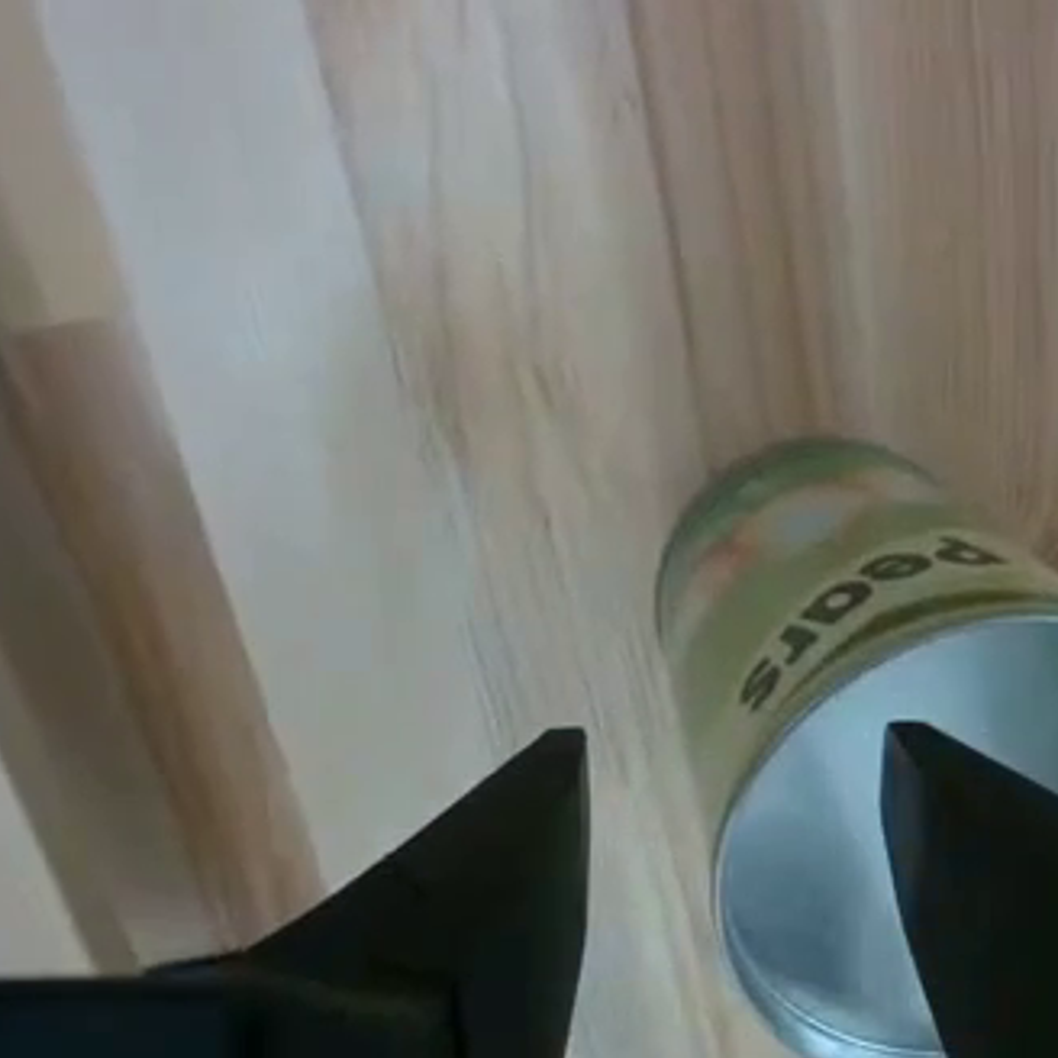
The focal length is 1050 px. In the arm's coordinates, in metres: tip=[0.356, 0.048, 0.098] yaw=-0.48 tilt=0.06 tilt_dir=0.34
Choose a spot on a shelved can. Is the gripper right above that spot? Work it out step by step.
Shelved can: at (862, 614)
Where the gripper would land: (709, 680)
Error right in the picture ≈ 0.018 m
Error up in the picture ≈ 0.011 m
Picture right, in the arm's axes = (cos(yaw), sin(yaw)) = (cos(-0.48), sin(-0.48)) = (0.887, -0.462)
Picture up, in the arm's axes = (-sin(yaw), cos(yaw)) = (0.462, 0.887)
Move = error right × picture right + error up × picture up = 0.018 × (0.887, -0.462) + 0.011 × (0.462, 0.887) = (0.021, 0.001) m
New position = tip + move = (0.356, 0.048) + (0.021, 0.001) = (0.377, 0.049) m
Distance to move = √(0.021² + 0.001²) = 0.021 m
Lined up (within 0.02 m)? 0.021 ≥ 0.02, so no
